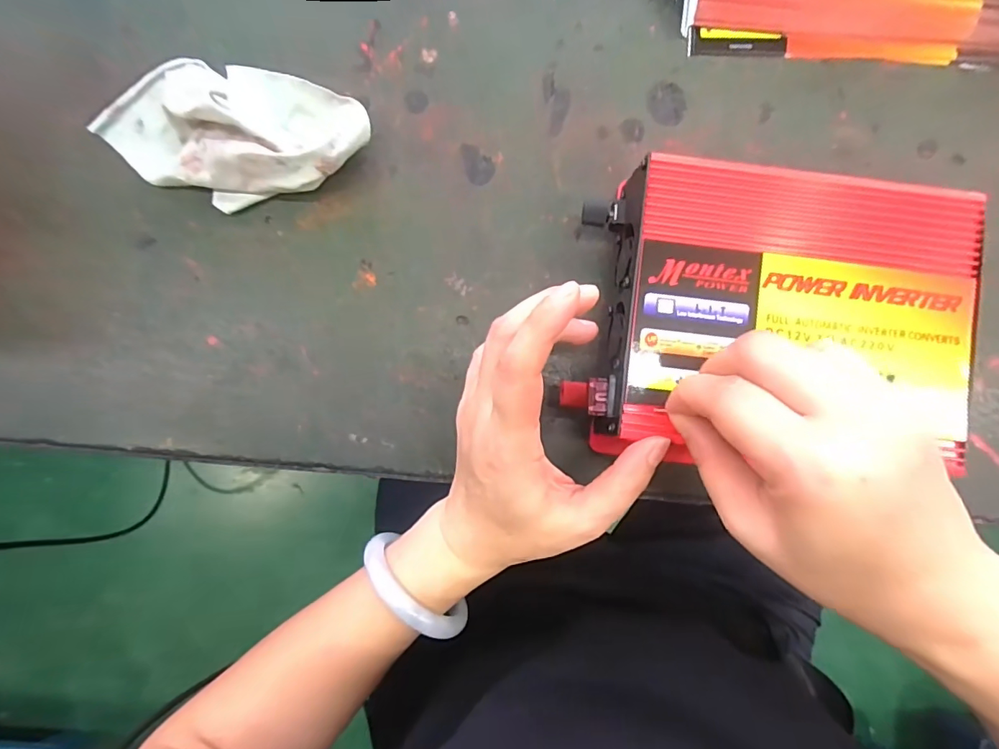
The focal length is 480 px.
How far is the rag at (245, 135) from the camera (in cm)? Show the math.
Edges: (88, 126), (370, 135)
Real size ≈ 16.6 cm
Size in the image = √((370 − 88)² + (135 − 126)²) = 282 px
Depth = focal length × real size ÷ size in the image = 480 × 16.6 ÷ 282 = 28.3 cm
